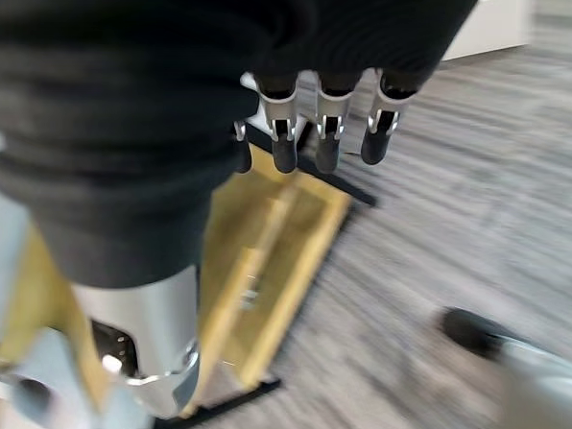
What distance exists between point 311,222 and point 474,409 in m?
0.43

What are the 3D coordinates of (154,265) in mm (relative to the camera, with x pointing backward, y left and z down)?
(-55, 24, 10)

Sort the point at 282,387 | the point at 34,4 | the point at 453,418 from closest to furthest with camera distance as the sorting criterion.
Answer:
the point at 34,4, the point at 453,418, the point at 282,387

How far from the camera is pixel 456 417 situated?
1.712 feet

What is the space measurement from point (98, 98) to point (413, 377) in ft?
2.23

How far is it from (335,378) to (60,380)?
0.51 m

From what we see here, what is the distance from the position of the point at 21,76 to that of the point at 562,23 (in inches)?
30.43

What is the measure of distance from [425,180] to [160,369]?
0.65 m

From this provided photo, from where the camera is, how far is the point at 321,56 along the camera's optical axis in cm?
6.8

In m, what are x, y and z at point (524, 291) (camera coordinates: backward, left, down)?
(-0.506, -0.391, 0.127)

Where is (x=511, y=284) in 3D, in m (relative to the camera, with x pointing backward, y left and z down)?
(-0.518, -0.377, 0.119)

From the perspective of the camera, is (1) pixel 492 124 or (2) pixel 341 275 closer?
(1) pixel 492 124

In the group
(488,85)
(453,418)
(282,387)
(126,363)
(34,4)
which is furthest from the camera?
(282,387)

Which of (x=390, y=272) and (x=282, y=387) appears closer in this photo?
(x=390, y=272)

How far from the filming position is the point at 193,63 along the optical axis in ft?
0.15

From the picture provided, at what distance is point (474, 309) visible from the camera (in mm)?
540

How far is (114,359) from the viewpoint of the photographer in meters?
0.06

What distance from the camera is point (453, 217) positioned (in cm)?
58.8

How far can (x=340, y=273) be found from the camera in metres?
0.69

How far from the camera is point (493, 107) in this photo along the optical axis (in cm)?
57.9

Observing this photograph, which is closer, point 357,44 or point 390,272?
point 357,44

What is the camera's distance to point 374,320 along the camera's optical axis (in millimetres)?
631
